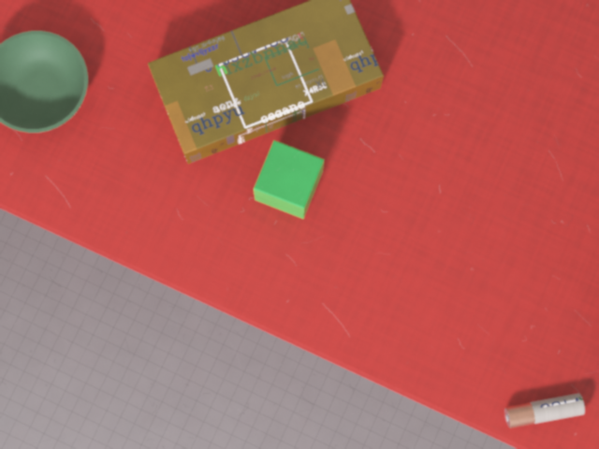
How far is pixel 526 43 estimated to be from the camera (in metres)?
1.024

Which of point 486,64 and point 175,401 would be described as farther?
point 175,401

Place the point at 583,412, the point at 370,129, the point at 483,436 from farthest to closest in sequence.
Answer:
the point at 483,436 → the point at 370,129 → the point at 583,412

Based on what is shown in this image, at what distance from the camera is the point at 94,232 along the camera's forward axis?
987mm

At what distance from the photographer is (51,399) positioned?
1.561 m

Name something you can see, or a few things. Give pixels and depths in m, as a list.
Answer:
- bowl (40,81): 1.009 m
- block (288,179): 0.950 m

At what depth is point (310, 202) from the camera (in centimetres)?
99.3

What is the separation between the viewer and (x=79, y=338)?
1.578 meters

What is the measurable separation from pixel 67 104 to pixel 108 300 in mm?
627

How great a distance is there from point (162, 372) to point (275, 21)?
28.40 inches

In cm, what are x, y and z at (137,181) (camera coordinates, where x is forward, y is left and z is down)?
(99.7, 14.5, -3.9)

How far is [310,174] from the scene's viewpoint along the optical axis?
951 millimetres

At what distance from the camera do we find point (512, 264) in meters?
0.985

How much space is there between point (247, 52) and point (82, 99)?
0.151 meters

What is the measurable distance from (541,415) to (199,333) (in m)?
0.726

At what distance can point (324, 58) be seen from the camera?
981 millimetres

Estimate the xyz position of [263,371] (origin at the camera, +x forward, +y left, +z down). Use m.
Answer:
(1.570, 0.051, 0.208)

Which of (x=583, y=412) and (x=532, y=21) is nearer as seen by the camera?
(x=583, y=412)
